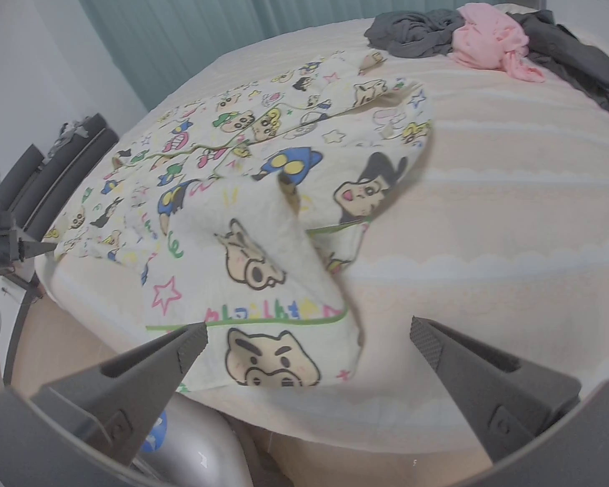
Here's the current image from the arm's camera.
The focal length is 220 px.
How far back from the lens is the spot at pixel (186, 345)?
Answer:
7.6 centimetres
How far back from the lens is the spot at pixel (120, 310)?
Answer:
15.5 centimetres
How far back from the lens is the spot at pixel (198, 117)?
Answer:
34.9 centimetres
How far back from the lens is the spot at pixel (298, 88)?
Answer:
28.4 centimetres
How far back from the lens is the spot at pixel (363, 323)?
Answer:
11.1 centimetres
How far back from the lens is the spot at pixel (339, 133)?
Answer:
20.3 centimetres
